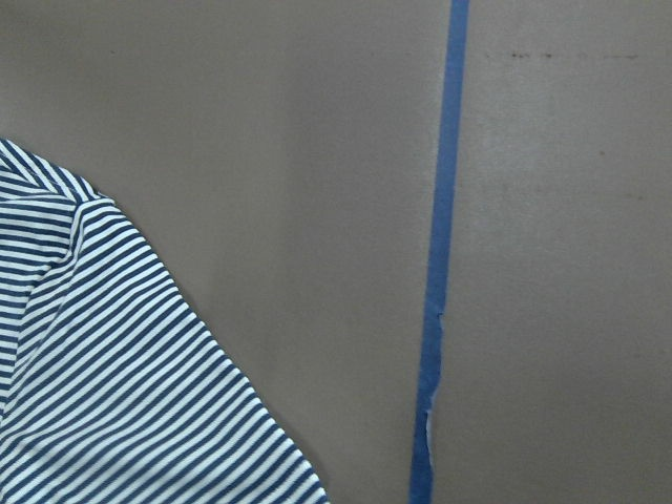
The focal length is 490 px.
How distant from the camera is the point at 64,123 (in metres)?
0.302

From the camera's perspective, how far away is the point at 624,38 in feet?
0.863

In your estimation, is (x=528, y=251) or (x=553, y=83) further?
(x=553, y=83)

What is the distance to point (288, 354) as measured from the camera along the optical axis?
240 millimetres

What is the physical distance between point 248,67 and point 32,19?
0.167 m

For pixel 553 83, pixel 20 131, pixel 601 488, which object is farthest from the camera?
pixel 20 131

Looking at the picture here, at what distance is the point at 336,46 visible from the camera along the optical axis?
28.9 cm

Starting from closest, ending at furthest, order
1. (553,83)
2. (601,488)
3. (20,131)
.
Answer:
(601,488) < (553,83) < (20,131)

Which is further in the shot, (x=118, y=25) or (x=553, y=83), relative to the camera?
(x=118, y=25)

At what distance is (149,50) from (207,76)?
0.047 metres

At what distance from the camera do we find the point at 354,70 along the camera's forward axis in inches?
11.12

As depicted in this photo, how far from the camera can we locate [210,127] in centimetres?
28.6

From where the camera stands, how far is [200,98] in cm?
29.3

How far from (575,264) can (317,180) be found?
0.137 m

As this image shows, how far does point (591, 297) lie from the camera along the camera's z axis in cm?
22.7

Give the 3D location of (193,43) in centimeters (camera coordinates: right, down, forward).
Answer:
(-9.0, -13.0, 30.6)

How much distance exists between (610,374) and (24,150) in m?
0.339

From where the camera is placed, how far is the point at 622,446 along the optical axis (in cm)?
20.8

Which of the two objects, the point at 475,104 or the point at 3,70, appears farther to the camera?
the point at 3,70

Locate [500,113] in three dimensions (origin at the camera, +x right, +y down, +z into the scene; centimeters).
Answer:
(8.8, -7.3, 26.1)

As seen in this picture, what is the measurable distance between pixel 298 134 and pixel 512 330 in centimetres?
15.4

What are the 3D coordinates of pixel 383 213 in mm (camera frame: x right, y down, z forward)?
(24, -19, 254)
